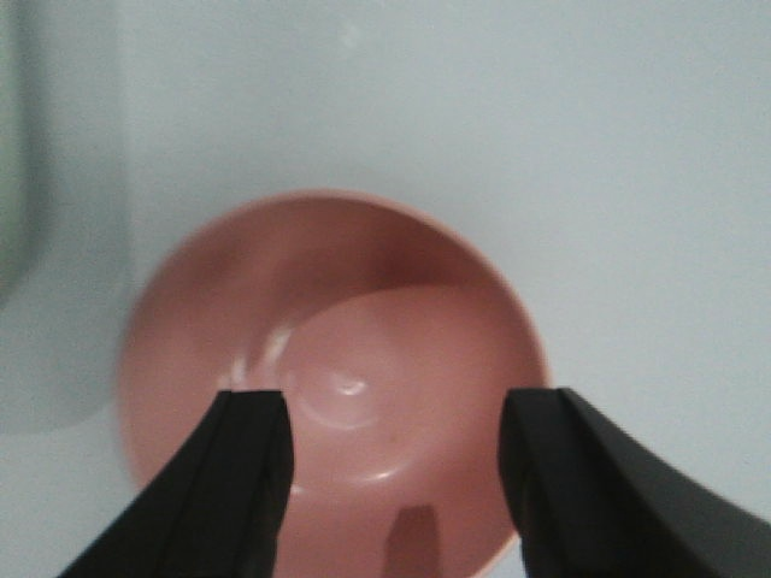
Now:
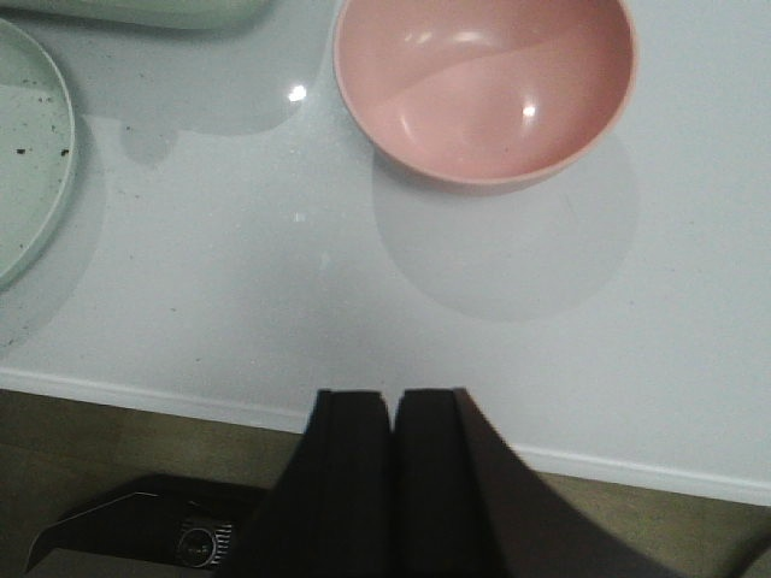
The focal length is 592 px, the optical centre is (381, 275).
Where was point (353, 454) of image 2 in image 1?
on the gripper
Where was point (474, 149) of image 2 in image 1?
[350, 449]
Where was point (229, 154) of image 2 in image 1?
[38, 465]
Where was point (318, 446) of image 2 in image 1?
on the gripper
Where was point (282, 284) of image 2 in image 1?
out of view
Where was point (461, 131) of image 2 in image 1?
[332, 420]
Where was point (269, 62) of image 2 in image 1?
[61, 319]
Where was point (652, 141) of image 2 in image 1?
[582, 375]
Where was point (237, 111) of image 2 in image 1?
[35, 401]
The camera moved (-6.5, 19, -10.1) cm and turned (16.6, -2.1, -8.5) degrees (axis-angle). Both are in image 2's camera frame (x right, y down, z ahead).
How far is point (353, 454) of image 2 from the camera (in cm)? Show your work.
Same point in image 1: it moves with the camera, so can't triangulate
Depth by eye ≈ 8.8 cm
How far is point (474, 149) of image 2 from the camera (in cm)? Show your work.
Same point in image 1: (350, 449)
Lens distortion: small
With the camera's turn undone = (350, 449) rotated by (-16.6, 2.1, 8.5) degrees = (326, 652)
Parallax in y = 652 − 149 = 503 px
Pixels from centre = 652 − 275 = 377 px
Depth = (focal length × move down − pixels from centre × move ahead) / parallax = (592 × 19 − 377 × (-10.1)) / 503 = (11248 − (-3807.7)) / 503 = 15055.7 / 503 = 29.9 cm
